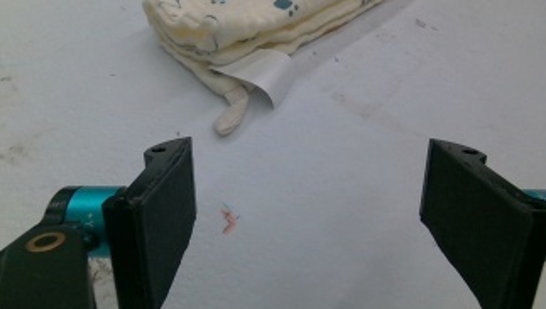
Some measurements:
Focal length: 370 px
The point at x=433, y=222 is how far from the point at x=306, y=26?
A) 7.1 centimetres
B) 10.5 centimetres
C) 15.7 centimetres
C
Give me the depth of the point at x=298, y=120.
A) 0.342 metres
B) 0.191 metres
B
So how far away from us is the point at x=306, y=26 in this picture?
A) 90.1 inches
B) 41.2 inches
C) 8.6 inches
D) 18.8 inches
C
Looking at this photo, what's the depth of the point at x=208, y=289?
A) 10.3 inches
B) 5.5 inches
B
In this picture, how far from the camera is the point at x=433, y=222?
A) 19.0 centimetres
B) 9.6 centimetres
B
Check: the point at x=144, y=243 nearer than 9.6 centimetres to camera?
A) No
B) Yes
B
